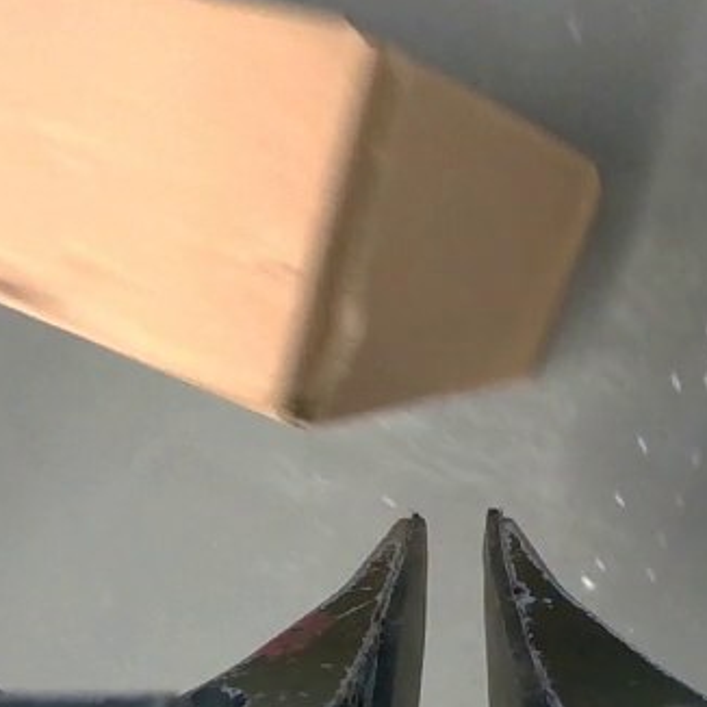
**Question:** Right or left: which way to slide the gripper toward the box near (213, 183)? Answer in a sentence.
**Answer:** To center on the box, the arm must translate left.

